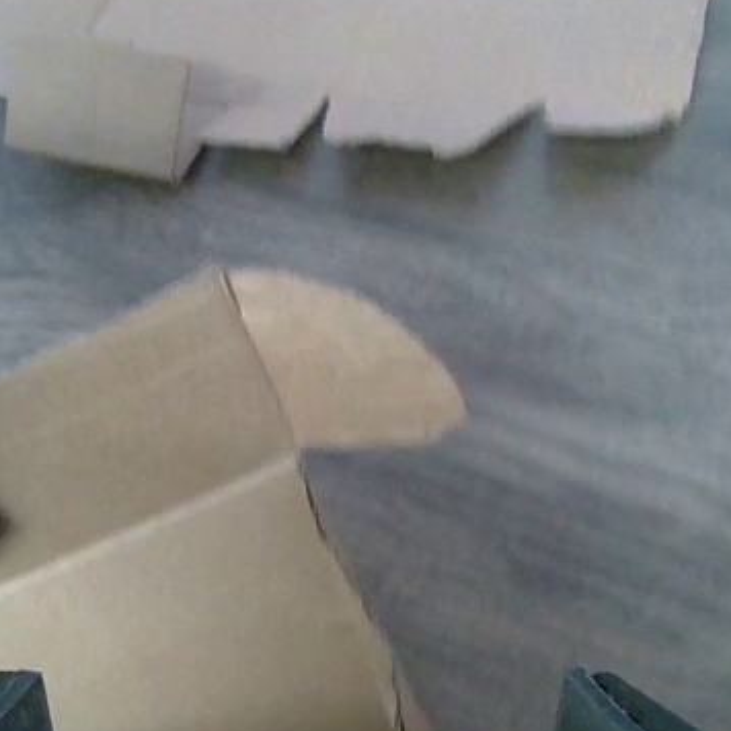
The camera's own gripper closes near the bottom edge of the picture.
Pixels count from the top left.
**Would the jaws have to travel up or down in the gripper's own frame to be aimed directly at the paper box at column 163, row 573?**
down

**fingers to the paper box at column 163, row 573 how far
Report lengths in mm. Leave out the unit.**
94

